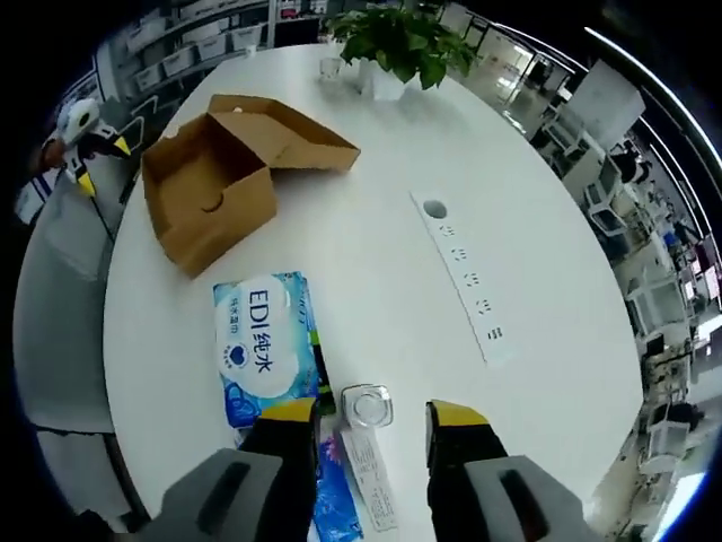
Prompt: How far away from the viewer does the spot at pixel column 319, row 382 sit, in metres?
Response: 0.239 m

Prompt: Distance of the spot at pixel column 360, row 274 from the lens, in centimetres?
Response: 29.6 cm

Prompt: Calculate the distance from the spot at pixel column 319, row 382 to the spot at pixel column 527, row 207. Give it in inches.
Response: 20.8 in

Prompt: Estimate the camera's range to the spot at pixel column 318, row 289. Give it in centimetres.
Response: 27.9 cm

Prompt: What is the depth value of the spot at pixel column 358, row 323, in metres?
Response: 0.273 m

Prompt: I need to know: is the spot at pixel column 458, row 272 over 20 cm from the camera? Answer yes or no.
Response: yes

